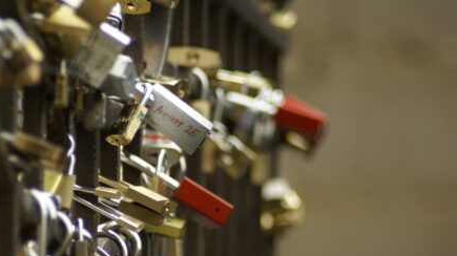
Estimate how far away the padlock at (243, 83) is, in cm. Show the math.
Edge pixels: (215, 79), (271, 84)
Real span ≈ 4.9 cm
Span in the image = √((271 − 215)² + (84 − 79)²) = 56 px
Focal length ≈ 3950 px
Distance from the camera = focal length × real span ÷ span in the image = 3950 × 4.9 ÷ 56 = 345.6 cm
